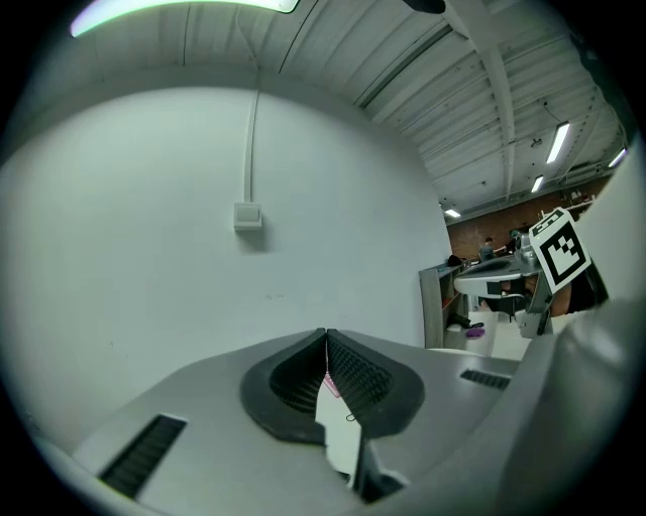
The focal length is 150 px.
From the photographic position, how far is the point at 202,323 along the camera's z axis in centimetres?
35.2

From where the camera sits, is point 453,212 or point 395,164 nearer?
point 395,164

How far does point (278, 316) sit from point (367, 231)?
56.4 centimetres

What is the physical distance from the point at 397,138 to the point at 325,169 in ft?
4.23

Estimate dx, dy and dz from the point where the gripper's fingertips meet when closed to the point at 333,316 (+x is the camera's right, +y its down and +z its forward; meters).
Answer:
(0.036, 0.180, 0.455)

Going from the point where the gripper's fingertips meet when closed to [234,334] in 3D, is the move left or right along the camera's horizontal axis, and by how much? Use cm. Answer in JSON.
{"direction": "left", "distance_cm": 27.2}

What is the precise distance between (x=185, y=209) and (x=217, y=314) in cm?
34.5

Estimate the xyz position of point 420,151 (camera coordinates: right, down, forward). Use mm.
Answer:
(1386, -1497, 1669)

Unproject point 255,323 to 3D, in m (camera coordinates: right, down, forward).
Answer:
(-0.207, 0.206, 0.429)

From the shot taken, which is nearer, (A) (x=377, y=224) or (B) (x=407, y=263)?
(A) (x=377, y=224)

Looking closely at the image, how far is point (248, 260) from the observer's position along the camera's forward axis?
452mm

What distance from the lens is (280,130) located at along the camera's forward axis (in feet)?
1.92

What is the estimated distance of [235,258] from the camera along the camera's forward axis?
0.43m

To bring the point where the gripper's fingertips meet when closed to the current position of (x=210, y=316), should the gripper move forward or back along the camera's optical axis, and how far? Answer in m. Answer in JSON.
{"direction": "forward", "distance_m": 0.257}

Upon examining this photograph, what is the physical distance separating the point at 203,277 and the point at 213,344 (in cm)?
20.0

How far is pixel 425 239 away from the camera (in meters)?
1.08

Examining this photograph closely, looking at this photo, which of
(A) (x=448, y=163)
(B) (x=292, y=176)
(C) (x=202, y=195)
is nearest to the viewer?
(C) (x=202, y=195)

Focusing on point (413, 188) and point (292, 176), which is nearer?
point (292, 176)

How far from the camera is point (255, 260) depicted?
0.46m

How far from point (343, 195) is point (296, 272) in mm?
441

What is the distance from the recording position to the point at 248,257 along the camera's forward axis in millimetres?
453

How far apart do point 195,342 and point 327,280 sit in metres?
0.49

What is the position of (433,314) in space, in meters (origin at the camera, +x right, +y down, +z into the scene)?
(0.731, 0.383, 0.834)

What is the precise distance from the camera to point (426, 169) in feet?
5.00

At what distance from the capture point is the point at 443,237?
53.03 inches

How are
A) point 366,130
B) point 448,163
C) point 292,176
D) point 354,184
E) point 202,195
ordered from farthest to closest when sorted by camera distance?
point 448,163
point 366,130
point 354,184
point 292,176
point 202,195

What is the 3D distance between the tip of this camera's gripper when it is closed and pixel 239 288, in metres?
0.41
